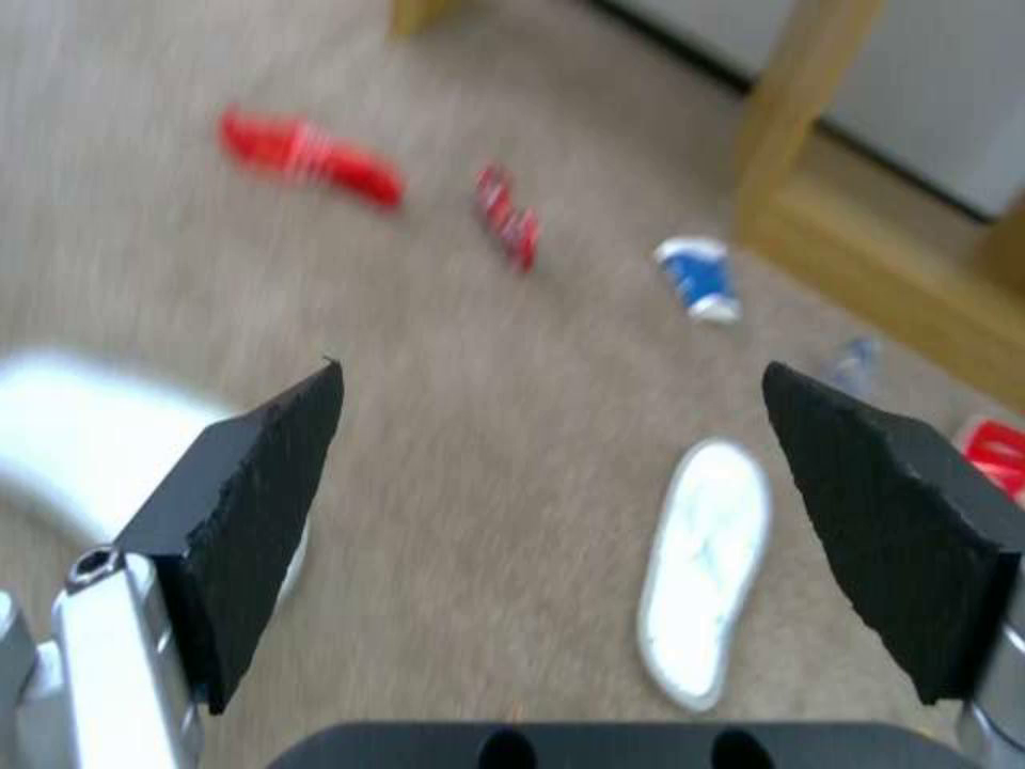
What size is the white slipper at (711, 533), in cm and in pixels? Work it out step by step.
Physical span ≈ 24.6 cm
Opposite edges: (670, 697), (734, 445)
Span in the image = √((734 − 670)² + (697 − 445)²) = 260 px
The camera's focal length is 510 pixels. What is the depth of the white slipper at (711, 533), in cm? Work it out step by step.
Distance = focal length × physical span / span in the image = 510 × 24.6 / 260 = 48.3 cm
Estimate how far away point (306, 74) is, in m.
0.78
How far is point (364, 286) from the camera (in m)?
0.58
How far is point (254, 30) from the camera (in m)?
0.80
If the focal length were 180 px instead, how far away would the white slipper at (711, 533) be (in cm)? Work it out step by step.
Distance = focal length × physical span / span in the image = 180 × 24.6 / 260 = 17.0 cm
